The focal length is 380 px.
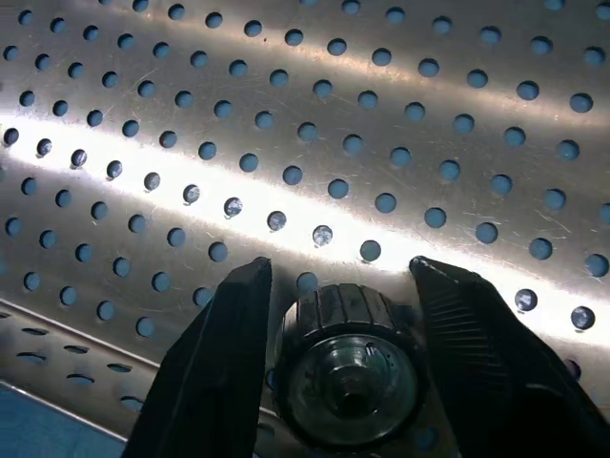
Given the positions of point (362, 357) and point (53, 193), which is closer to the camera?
point (362, 357)

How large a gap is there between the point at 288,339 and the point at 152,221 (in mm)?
64

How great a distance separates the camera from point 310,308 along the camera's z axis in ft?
0.302

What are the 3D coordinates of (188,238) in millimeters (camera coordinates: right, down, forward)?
(-35, 3, 119)

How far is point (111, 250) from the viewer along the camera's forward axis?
122 millimetres

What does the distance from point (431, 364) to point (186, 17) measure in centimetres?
13.7

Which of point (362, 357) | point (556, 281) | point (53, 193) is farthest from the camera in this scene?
point (53, 193)

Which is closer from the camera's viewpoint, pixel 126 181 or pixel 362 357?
pixel 362 357

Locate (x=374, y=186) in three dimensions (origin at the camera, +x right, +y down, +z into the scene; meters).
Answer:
(0.023, -0.013, 0.114)

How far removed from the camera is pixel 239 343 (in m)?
0.066

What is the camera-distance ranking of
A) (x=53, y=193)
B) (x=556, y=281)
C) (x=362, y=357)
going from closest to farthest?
1. (x=362, y=357)
2. (x=556, y=281)
3. (x=53, y=193)

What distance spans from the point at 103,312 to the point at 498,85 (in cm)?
14.3

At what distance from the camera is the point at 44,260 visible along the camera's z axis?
125 mm

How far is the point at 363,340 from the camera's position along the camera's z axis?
0.268ft

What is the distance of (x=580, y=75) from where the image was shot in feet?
0.371

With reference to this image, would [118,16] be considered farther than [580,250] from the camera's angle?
Yes

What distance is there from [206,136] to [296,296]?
6.0 centimetres

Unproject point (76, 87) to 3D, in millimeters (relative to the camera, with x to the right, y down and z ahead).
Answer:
(-80, -51, 135)

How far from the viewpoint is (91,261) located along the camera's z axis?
12.2 cm

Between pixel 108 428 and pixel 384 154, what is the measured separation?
0.118 m

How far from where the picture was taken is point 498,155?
111 mm

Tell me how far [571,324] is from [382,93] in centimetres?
8.6

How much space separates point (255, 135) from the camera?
122mm
